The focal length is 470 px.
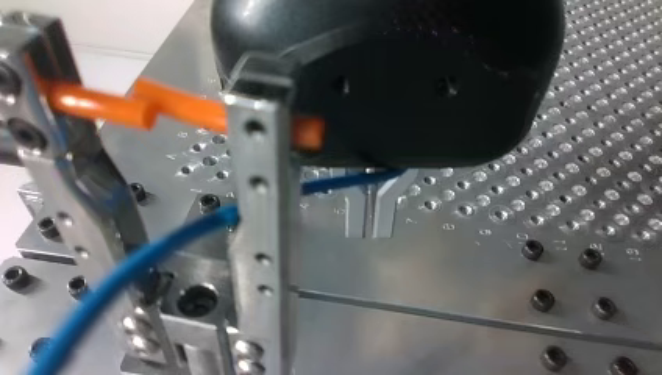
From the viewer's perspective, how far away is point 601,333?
0.732 feet

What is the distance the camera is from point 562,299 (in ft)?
0.770

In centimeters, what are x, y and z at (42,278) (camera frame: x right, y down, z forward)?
(-13.4, 3.7, 21.9)

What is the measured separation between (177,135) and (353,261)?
140mm

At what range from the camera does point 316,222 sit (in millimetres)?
255

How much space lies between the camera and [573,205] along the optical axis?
28.0 centimetres

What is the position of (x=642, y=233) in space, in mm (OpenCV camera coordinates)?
(174, 20, 269)

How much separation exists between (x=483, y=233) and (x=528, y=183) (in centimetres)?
5.5

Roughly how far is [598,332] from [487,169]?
11.2cm

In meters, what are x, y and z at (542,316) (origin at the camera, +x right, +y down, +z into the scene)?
(0.099, 0.056, 0.227)

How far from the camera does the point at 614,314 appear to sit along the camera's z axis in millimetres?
231

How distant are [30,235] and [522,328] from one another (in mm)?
241

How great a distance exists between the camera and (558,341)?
8.60 inches

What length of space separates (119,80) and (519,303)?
151.6cm

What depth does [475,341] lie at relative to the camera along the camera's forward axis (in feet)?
0.705

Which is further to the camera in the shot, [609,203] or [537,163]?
[537,163]

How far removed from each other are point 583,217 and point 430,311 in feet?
0.387

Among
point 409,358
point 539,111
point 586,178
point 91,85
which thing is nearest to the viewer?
point 409,358

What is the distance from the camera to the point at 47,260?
0.230 meters

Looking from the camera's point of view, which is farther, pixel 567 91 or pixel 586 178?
pixel 567 91

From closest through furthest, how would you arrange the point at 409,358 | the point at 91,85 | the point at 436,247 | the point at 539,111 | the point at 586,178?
the point at 409,358, the point at 436,247, the point at 586,178, the point at 539,111, the point at 91,85

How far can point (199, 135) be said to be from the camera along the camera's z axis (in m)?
0.295

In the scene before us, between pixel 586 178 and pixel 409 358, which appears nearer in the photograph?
pixel 409 358
